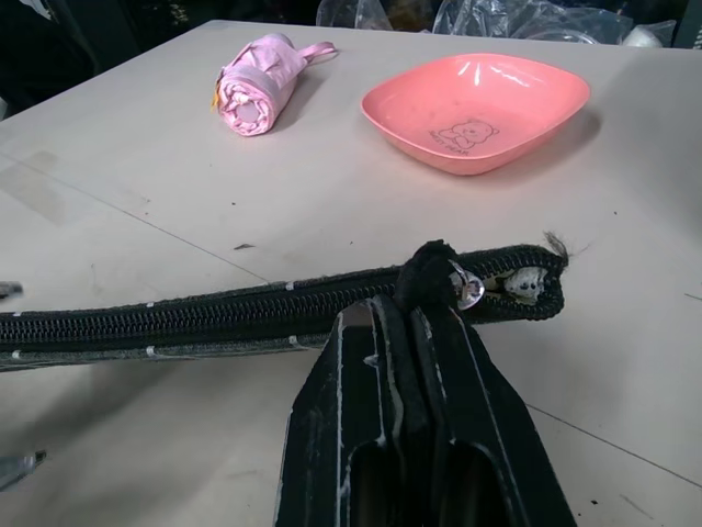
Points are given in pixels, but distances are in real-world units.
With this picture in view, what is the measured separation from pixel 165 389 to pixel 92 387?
40mm

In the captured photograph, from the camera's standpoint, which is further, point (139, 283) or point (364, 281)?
point (139, 283)

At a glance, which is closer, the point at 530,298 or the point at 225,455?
the point at 530,298

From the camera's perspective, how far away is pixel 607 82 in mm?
360

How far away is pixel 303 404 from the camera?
0.217 ft

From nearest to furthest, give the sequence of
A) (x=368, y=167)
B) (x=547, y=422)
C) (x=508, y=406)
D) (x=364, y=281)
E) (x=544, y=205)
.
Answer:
(x=508, y=406) → (x=364, y=281) → (x=547, y=422) → (x=544, y=205) → (x=368, y=167)

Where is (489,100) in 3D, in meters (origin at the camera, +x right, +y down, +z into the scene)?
(0.112, -0.126, 0.334)

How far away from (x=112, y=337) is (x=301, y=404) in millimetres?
70

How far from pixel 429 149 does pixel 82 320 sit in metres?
0.255

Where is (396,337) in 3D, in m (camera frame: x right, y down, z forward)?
(0.009, 0.013, 0.074)

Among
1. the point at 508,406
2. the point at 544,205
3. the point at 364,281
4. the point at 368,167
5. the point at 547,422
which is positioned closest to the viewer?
the point at 508,406

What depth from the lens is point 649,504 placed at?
0.492 feet

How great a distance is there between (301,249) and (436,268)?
195 millimetres

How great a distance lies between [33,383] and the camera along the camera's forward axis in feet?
0.742

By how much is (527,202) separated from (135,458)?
0.845 feet

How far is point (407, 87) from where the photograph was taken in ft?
1.156

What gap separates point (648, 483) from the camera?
0.506ft

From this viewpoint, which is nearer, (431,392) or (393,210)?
(431,392)

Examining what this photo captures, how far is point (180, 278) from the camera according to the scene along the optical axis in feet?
0.893

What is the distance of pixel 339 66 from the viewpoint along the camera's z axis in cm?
46.8

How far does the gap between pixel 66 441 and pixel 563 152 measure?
1.135ft

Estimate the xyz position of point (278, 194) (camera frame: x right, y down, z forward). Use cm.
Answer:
(-5.0, -5.1, 32.1)

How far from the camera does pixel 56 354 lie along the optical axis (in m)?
0.117
